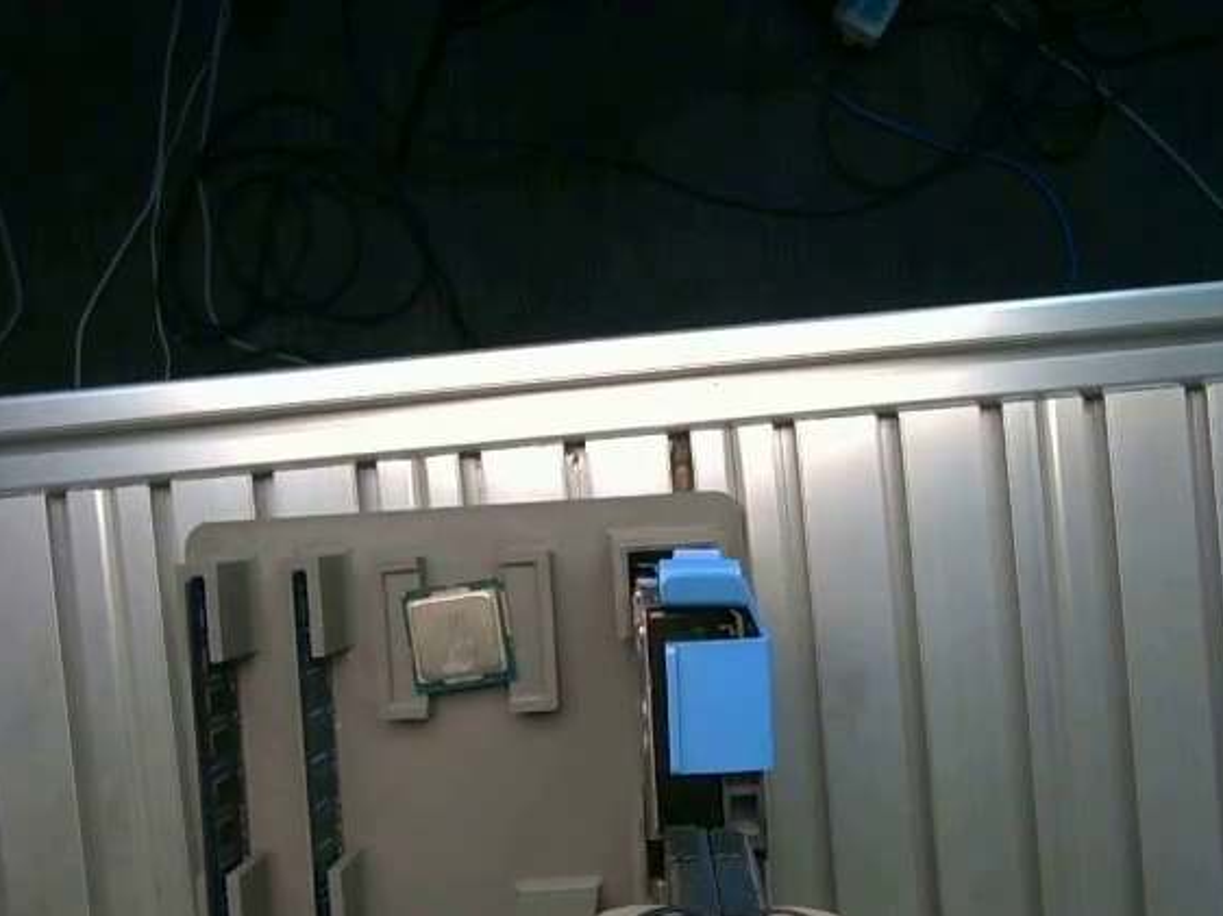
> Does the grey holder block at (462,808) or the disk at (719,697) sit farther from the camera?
The grey holder block.
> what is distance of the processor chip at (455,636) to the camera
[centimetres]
Roughly 30.7 centimetres.
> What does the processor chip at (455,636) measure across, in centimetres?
Roughly 3.6 centimetres.
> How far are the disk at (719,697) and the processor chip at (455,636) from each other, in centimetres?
Roughly 16.2 centimetres.
